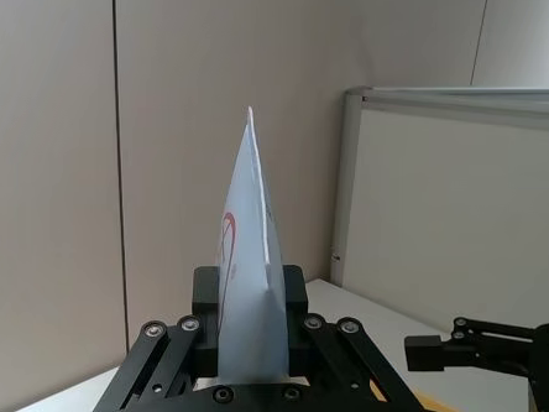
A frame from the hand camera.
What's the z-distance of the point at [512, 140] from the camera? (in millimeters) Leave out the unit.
702
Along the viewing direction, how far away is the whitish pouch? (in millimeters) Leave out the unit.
140
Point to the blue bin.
blue bin not visible
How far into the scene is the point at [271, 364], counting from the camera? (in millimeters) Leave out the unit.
143
